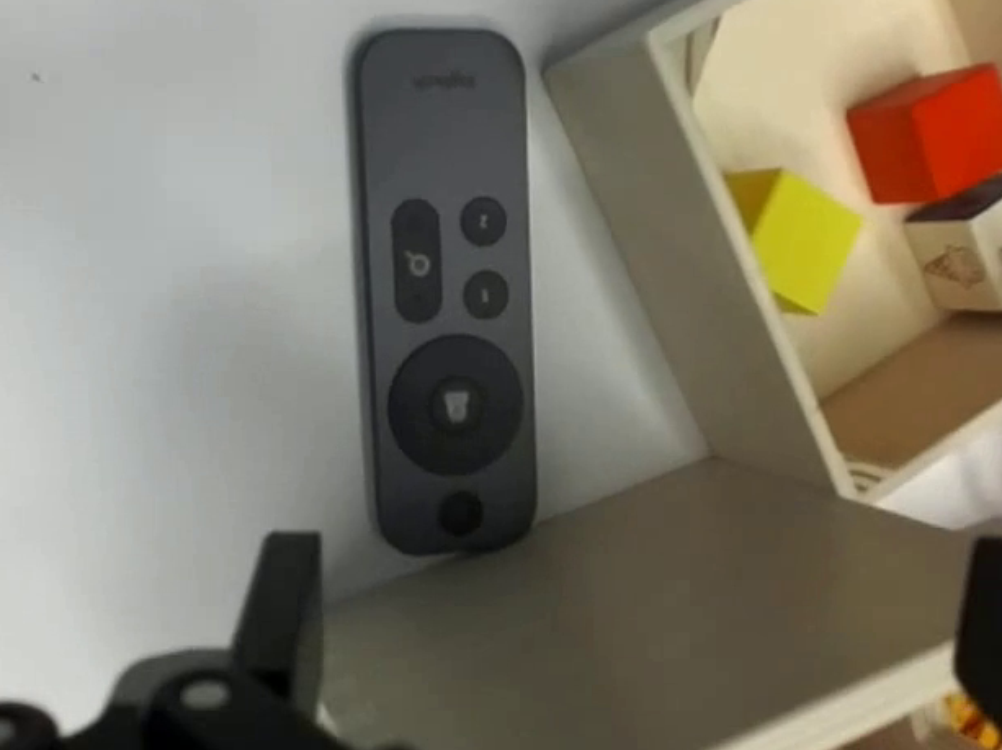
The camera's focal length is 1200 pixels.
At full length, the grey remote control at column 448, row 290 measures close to 14.0 cm.
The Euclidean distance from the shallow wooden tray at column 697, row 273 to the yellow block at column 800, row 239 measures 3.6 cm.
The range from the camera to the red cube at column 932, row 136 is 32.9 cm.
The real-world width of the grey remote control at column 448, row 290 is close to 4.8 cm.
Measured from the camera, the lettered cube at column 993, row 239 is 33.9 cm away.
